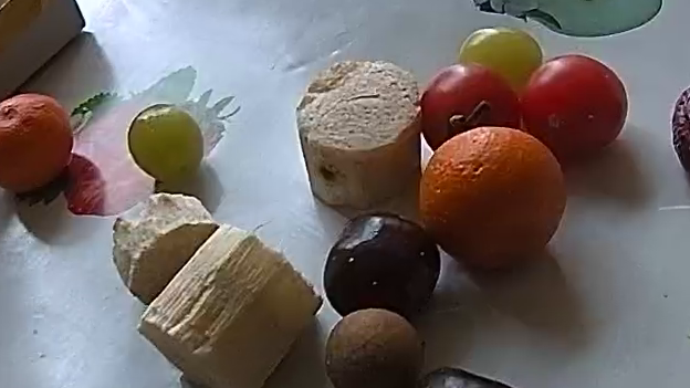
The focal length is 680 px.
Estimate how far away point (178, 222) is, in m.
0.163
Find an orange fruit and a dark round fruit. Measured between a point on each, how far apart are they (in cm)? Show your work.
Orange fruit: at (491, 187), depth: about 15.2 cm
Dark round fruit: at (380, 261), depth: about 15.6 cm
Offset across the image: about 3.0 cm
Depth offset = 15.6 - 15.2 = 0.4 cm
Total distance = sqrt(offset across the image^2 + depth offset^2) = sqrt(3.0^2 + 0.4^2) = 3.0 cm
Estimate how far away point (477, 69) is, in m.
0.185
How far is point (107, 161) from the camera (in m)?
0.222
